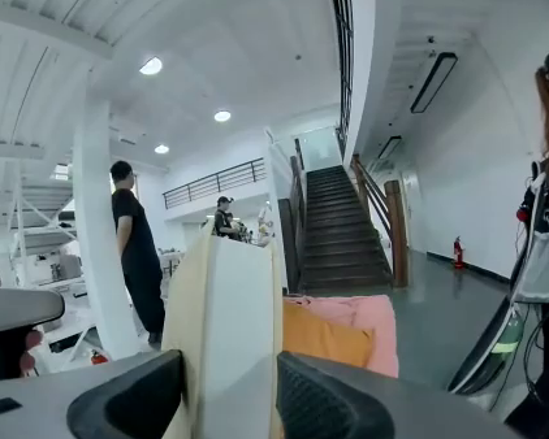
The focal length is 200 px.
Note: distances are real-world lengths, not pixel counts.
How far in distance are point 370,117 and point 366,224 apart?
1735 millimetres

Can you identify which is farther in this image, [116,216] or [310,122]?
[310,122]

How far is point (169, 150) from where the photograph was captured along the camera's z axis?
21.652 ft

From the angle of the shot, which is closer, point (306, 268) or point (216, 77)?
point (306, 268)

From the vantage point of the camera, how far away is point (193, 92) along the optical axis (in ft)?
14.92

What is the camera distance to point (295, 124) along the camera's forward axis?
635.1cm

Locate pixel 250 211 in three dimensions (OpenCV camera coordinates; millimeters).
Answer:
(-808, -299, 6766)

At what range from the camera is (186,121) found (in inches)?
218.56

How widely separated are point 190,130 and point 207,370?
7.24 meters

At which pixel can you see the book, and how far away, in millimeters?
(224,353), 71 millimeters

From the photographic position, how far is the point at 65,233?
3.320ft

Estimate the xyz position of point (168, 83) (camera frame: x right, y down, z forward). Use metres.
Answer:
(-2.302, -3.390, 3.951)

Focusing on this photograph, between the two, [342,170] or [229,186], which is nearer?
[342,170]

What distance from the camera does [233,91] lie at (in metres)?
5.00

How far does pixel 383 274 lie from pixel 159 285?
2.70 m

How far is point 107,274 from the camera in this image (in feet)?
3.58

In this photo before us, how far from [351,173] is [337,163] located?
1.04m

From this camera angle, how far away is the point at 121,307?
1127 mm
